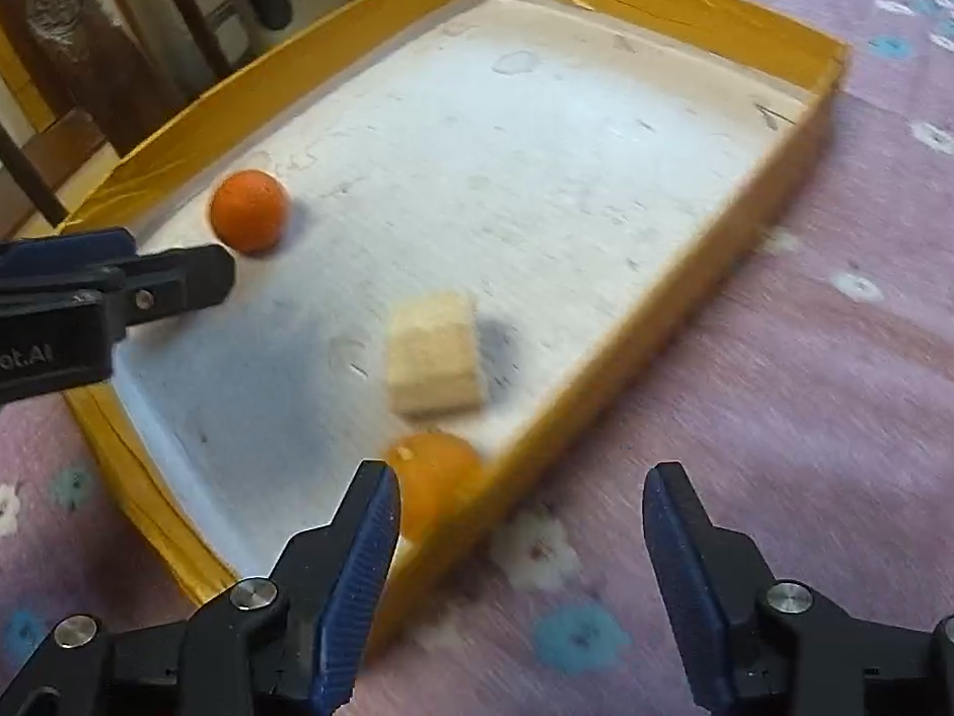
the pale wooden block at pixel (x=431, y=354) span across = 2.7 centimeters
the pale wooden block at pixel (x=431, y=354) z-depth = 17.7 centimeters
